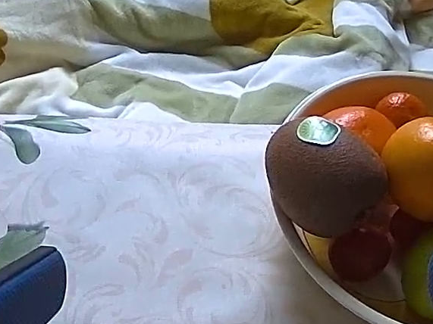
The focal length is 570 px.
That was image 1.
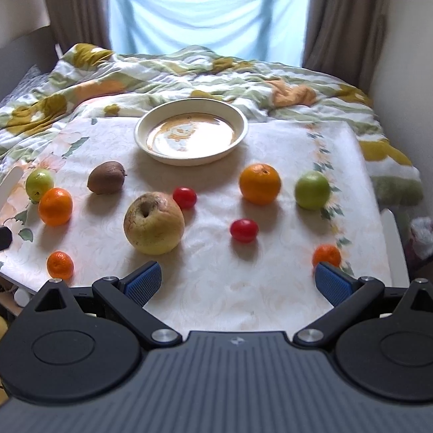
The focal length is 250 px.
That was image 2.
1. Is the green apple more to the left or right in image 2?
left
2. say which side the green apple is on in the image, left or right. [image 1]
right
